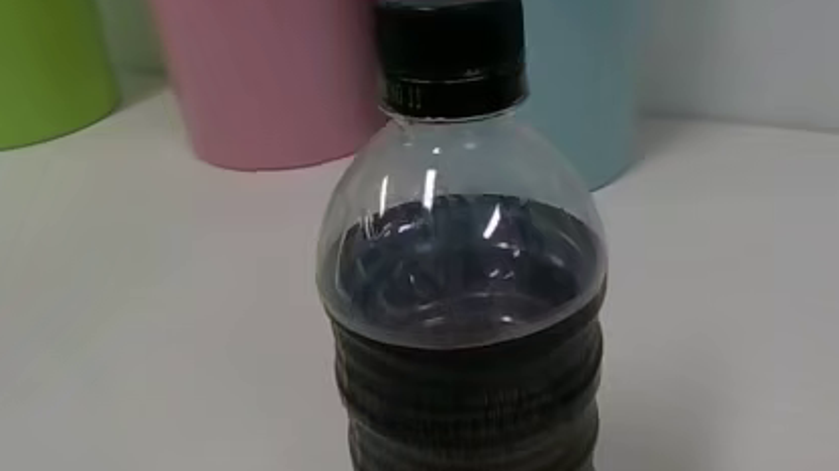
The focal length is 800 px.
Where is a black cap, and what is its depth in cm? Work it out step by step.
Position in the image: (461, 43)
Edge pixels: (379, 49), (522, 41)
Size in the image = sqrt((522 - 379)^2 + (49 - 41)^2) = 143 px
Physical size: about 2.8 cm
Depth = focal length * physical size / size in the image = 800 * 2.8 / 143 = 15.7 cm
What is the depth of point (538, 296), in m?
0.166
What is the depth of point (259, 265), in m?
0.420
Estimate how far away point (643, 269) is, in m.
0.397
